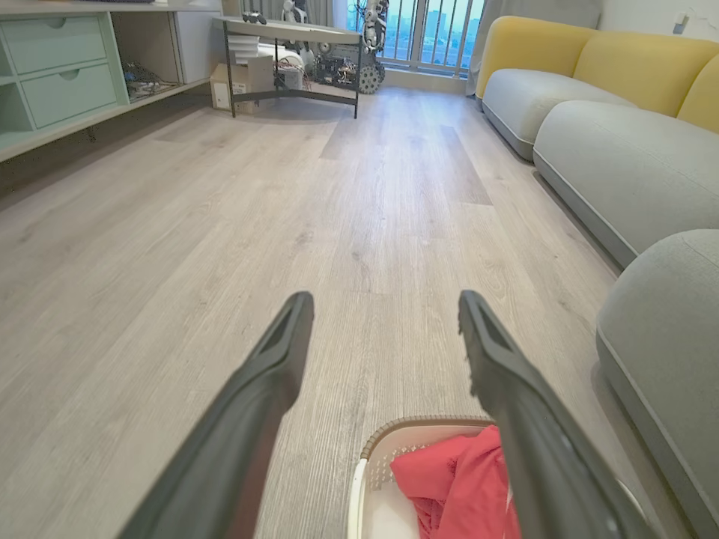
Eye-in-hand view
**What is the distance between the camera and the basket at (374, 450)? Use centimetres.**
45.1 centimeters

**Does the clothing at (454, 479) appear closer to the camera than the point at (428, 230) in this picture?**
yes

**From the basket at (374, 450), how far is the point at (524, 254)? Use centimetres.**
85.1 centimeters

**How much distance separates the camera from the point at (524, 254)? Use centimetres.**
109.1 centimeters

